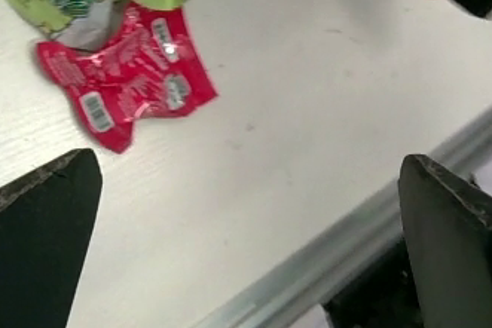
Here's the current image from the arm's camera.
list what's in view shiny packets, pale tabletop, metallic edge strip, two dark gripper fingers
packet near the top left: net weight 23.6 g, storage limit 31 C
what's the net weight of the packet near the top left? 23.6 g
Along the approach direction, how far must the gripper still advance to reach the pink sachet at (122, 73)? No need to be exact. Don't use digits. Fourteen centimetres
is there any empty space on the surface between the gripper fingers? Yes, most of the surface between the fingers is clear.
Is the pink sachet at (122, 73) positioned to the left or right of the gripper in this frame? Left
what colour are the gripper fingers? black / dark grey
